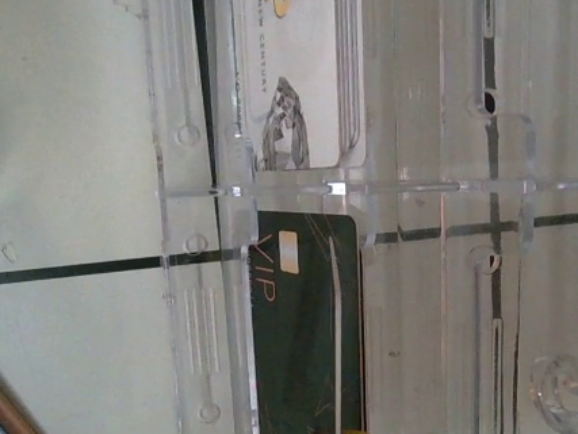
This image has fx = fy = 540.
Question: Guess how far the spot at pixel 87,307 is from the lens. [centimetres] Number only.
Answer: 18

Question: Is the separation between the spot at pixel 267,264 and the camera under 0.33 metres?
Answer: Yes.

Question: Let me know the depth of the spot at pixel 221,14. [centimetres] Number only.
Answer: 18

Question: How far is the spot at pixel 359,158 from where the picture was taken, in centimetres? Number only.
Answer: 12

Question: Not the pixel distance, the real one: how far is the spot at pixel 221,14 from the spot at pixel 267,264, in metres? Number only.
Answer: 0.09

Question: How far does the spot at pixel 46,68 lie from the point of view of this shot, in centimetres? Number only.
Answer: 18

